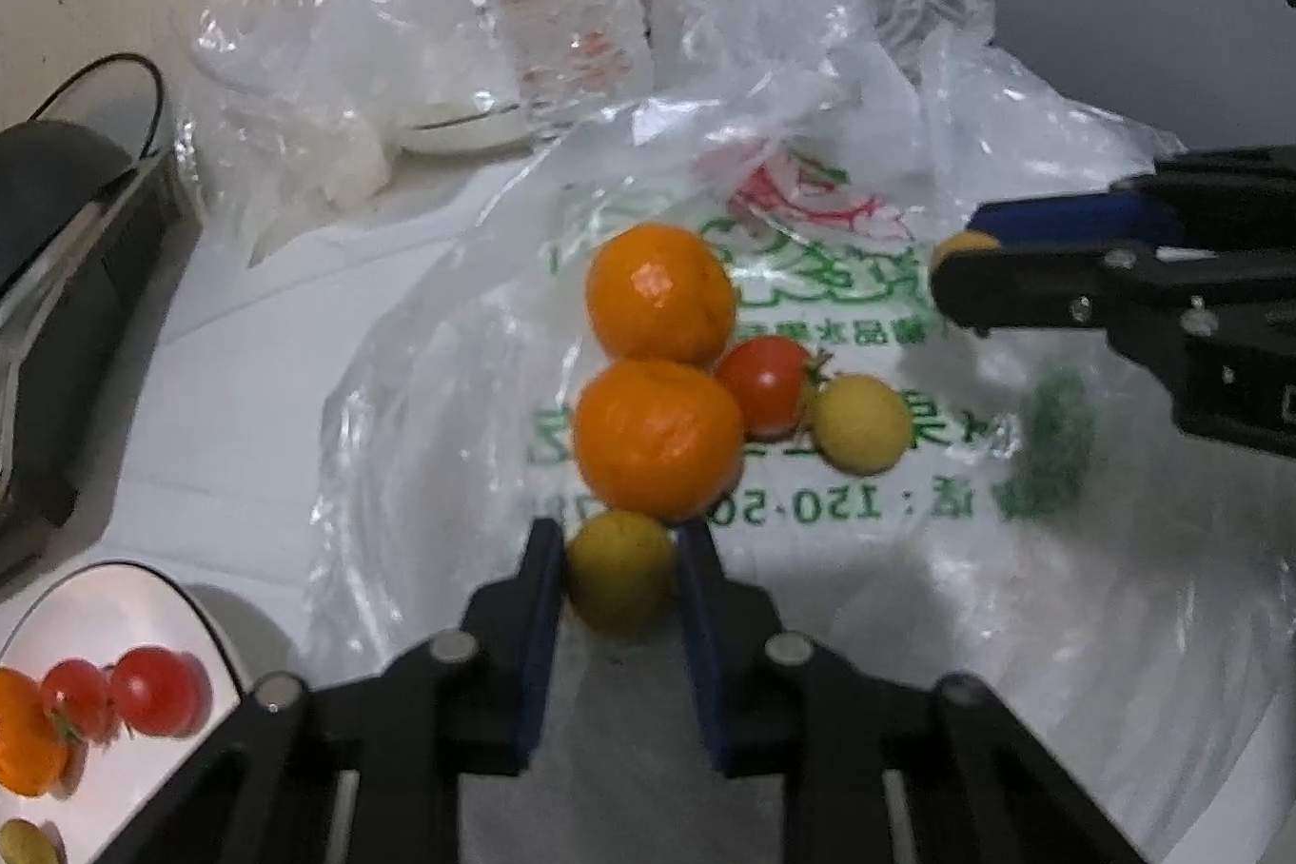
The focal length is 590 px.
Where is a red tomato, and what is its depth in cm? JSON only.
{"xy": [767, 375], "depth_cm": 14.2}
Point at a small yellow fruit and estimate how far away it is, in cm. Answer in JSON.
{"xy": [621, 575], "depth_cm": 11.0}
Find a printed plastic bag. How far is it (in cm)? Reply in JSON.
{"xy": [857, 560], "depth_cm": 12.7}
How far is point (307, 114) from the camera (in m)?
0.24
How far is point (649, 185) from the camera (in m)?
0.19
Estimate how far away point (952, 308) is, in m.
0.12
